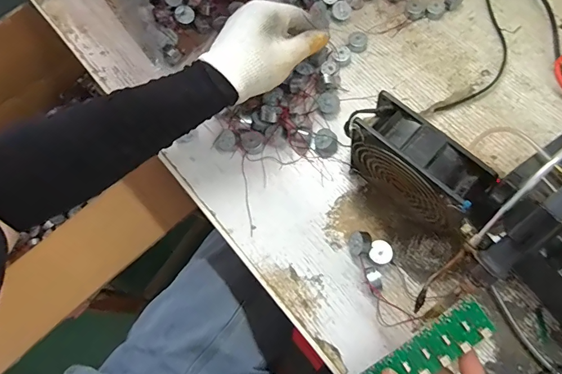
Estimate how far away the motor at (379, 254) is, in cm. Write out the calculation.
Edges: (380, 239), (380, 265)
Actual size ≈ 2.7 cm
Size in pixels = 265 - 239 = 26 px
Focal length ≈ 390 px
Distance from the camera = focal length × actual size / size in pixels = 390 × 2.7 / 26 = 40.5 cm
